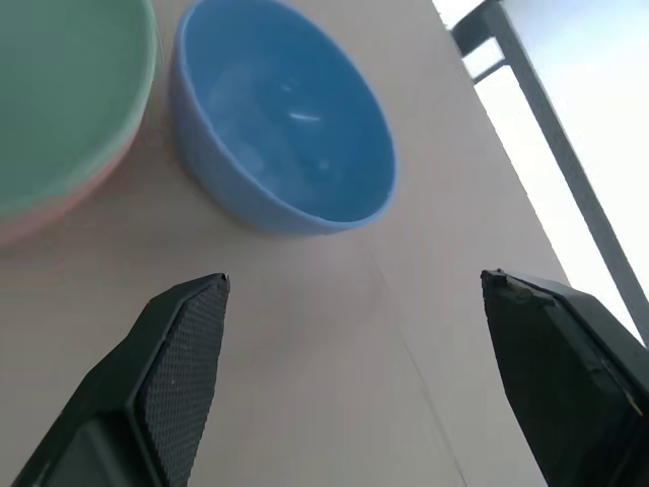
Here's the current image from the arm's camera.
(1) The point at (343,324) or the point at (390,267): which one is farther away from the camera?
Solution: the point at (390,267)
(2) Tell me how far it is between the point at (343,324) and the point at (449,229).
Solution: ~19.8 cm
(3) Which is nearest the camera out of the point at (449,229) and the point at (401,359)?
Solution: the point at (401,359)
